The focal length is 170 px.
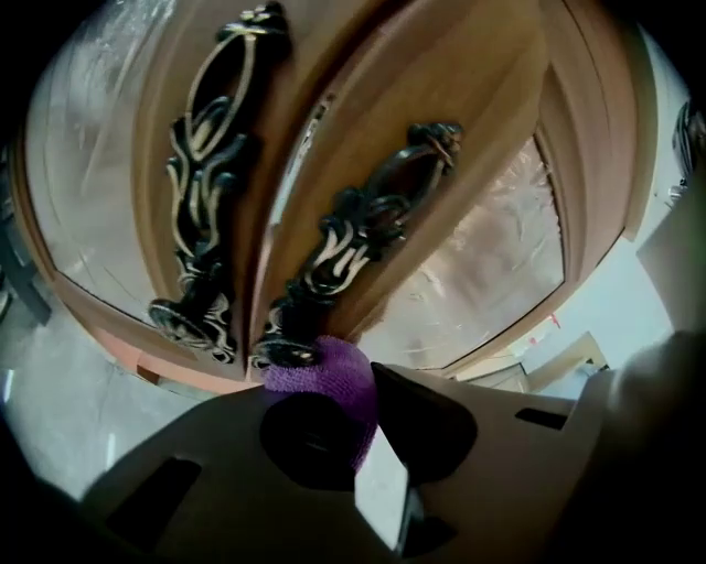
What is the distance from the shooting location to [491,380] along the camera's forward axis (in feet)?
2.745

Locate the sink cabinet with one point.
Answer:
[464,99]

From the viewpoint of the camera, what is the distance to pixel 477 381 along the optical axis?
2.453 feet

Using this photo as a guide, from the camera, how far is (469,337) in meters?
0.154

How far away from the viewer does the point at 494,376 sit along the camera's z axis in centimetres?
88.5

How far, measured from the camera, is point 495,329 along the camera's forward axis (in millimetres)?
149

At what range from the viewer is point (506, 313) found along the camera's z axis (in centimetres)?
13.1

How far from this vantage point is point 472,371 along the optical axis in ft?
2.203
